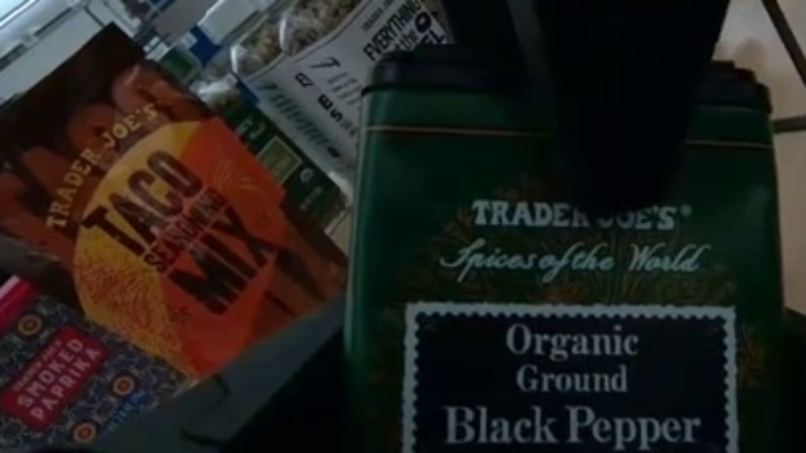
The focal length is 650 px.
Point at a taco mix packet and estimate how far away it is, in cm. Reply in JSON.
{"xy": [104, 189], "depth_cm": 20.7}
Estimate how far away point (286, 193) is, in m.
0.25
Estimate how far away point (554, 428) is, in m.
0.08
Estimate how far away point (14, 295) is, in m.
0.26
